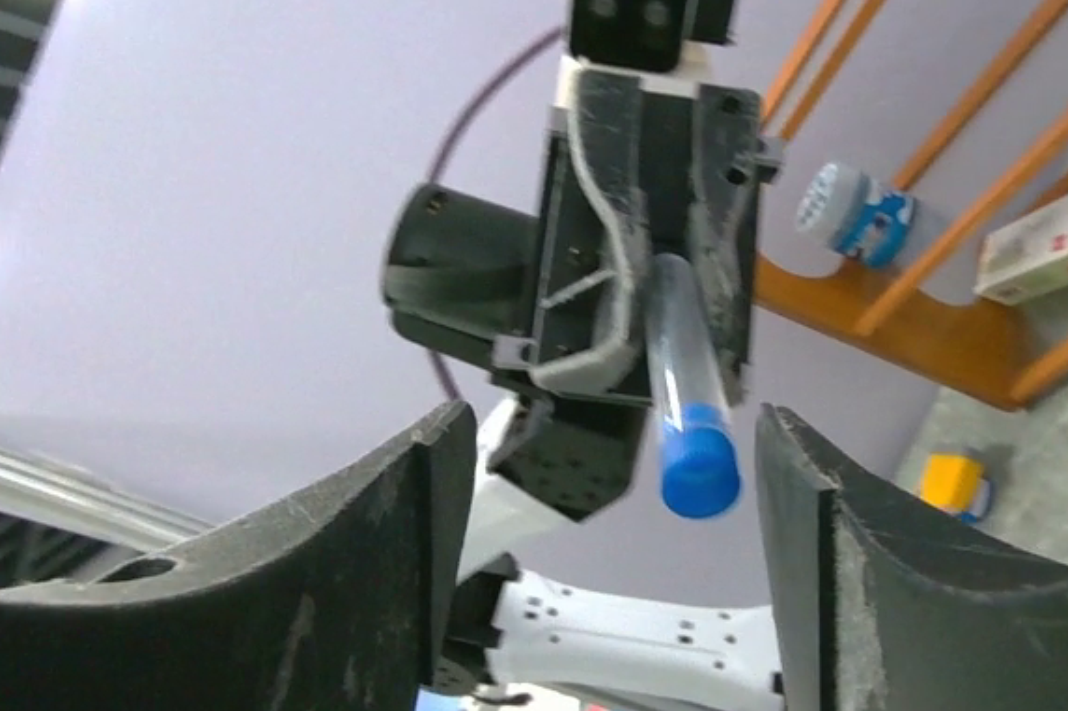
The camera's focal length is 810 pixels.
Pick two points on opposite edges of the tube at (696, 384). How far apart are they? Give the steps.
Actual size: about 1.2 cm
Opposite edges: (652, 389), (721, 382)
Size in pixels = sqrt((721 - 652)^2 + (389 - 382)^2) = 69 px
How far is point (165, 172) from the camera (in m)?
0.727
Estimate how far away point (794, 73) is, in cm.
55.3
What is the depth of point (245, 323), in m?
0.762
